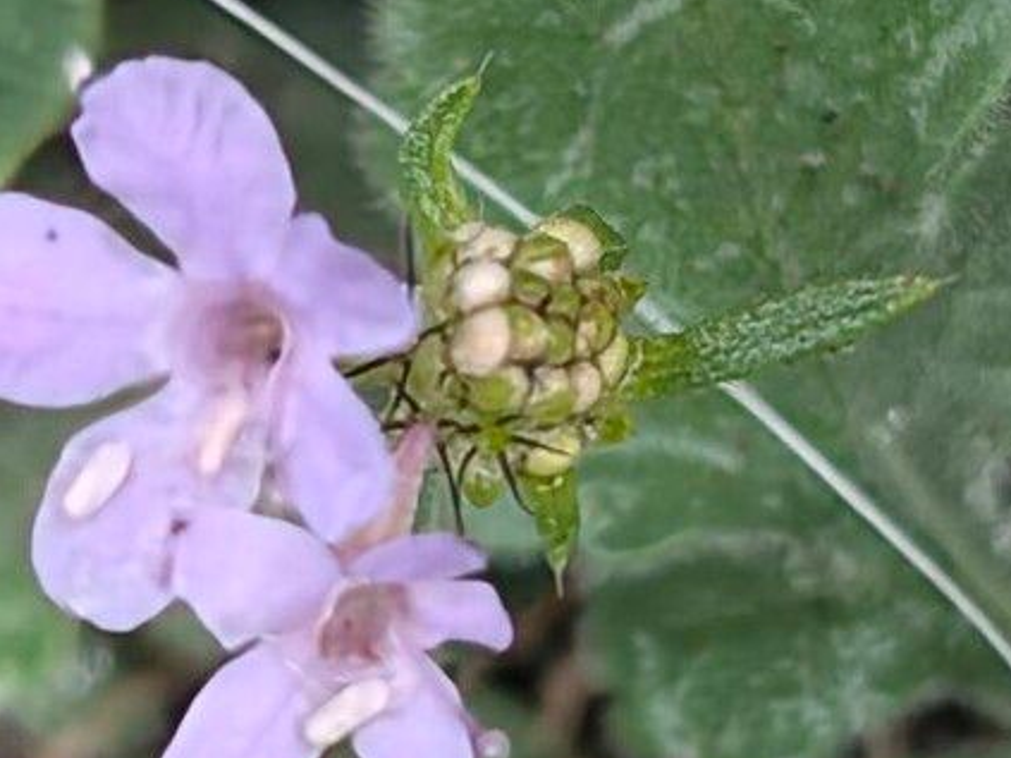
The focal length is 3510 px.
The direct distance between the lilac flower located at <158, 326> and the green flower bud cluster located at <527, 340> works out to 1 centimeter.
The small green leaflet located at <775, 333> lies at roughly 10 centimeters from the camera.
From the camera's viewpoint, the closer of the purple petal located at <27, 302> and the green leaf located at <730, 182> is the purple petal.
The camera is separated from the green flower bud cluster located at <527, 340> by 9 centimeters.
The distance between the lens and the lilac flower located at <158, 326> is 9 centimeters.
